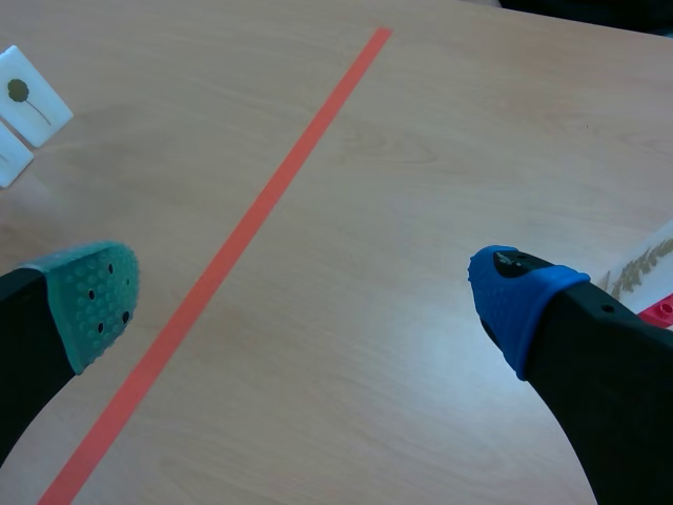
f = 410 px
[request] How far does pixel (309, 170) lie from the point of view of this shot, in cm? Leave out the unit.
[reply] 41.3
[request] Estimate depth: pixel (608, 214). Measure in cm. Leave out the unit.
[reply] 37.1
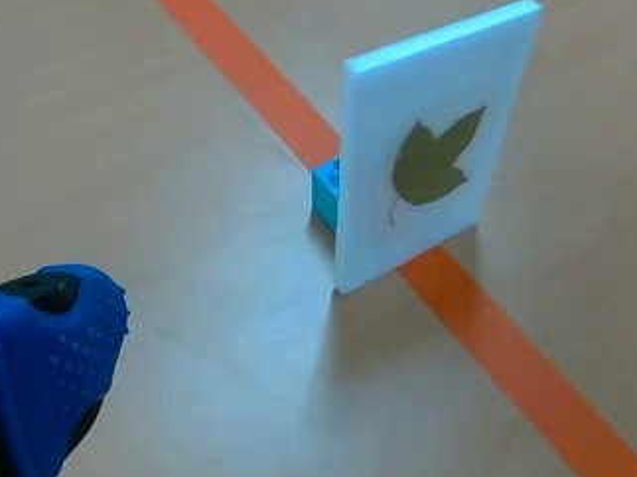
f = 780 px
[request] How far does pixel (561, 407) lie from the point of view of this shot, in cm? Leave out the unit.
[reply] 23.3
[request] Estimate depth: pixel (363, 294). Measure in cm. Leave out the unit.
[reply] 25.2
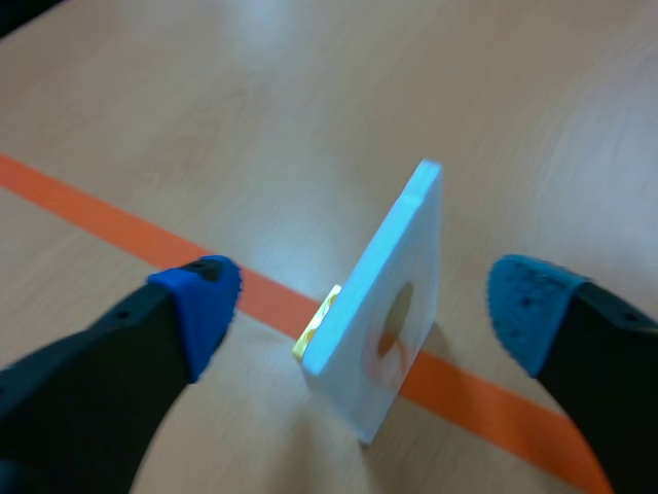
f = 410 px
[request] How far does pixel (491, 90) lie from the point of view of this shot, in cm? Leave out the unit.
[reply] 23.7
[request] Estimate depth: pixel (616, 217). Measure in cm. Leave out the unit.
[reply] 17.8
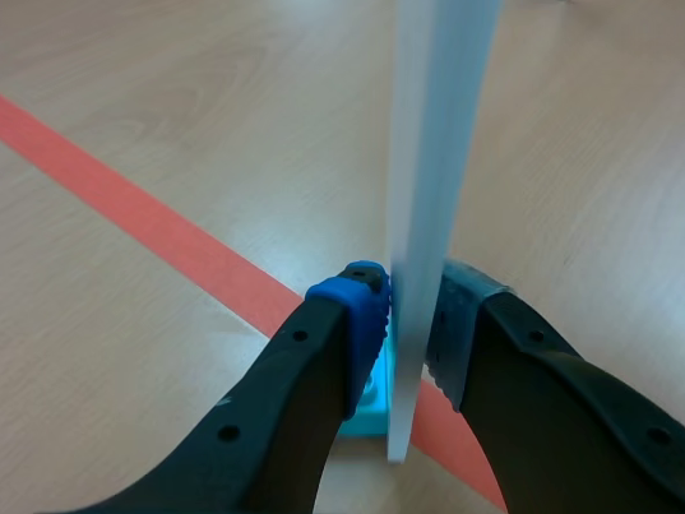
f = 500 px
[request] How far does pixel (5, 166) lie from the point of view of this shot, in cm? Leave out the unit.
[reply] 22.6
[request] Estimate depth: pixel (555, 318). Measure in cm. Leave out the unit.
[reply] 17.2
